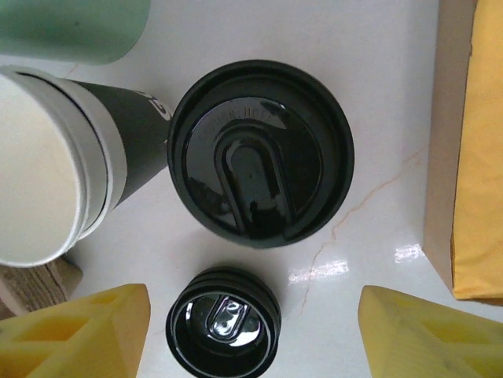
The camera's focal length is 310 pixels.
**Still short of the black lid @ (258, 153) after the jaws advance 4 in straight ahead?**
No

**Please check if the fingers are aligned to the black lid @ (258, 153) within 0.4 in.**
No

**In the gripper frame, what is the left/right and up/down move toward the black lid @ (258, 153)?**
0.1 in right, then 1.1 in up

